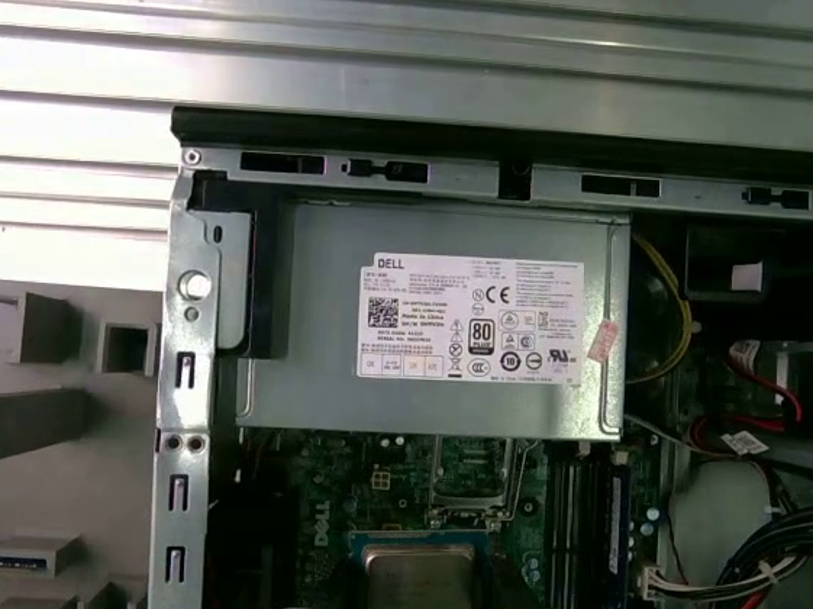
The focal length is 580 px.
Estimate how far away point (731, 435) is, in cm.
27.5
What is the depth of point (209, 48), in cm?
35.1
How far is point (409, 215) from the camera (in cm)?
19.5
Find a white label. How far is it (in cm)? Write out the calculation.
Position in the image: (439, 318)
Opposite edges: (360, 314), (581, 324)
Span in pixels = sqrt((581 - 360)^2 + (324 - 314)^2) = 221 px
True span: about 7.7 cm
Depth = focal length * true span / span in pixels = 580 * 7.7 / 221 = 20.2 cm
